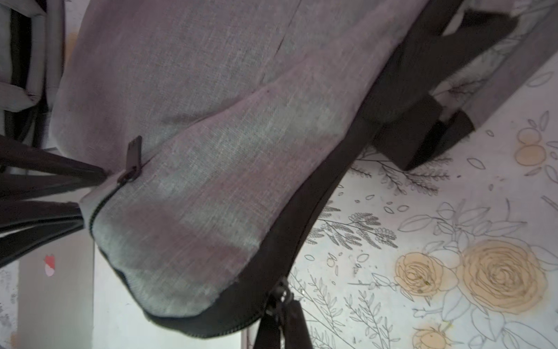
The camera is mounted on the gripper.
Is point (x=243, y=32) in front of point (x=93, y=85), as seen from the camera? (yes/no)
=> yes
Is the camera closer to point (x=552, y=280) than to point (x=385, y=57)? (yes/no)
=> no
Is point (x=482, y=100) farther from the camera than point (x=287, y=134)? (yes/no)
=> yes
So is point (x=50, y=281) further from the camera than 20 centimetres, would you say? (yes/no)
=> yes
